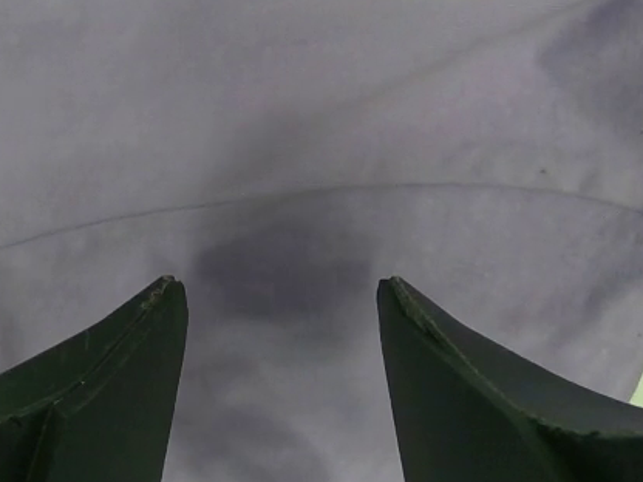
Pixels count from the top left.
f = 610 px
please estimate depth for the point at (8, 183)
5.8 inches

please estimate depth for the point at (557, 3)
6.0 inches

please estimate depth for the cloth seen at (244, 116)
5.9 inches

